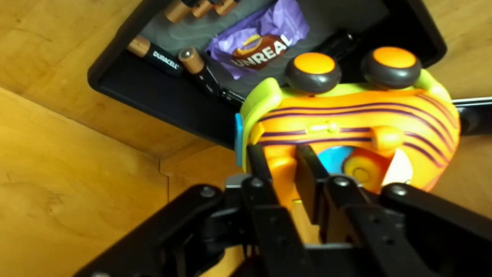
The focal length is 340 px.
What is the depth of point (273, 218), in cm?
9.9
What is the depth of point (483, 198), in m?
0.393
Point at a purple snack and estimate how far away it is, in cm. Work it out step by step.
Location: (260, 37)
Opposite edges: (221, 63), (301, 12)
Apparent size = sqrt((301 - 221)^2 + (63 - 12)^2) = 95 px
True size ≈ 6.5 cm
Distance = focal length * true size / apparent size = 340 * 6.5 / 95 = 23.3 cm
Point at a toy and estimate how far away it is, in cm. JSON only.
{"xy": [377, 126], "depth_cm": 16.1}
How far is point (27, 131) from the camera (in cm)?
28.0
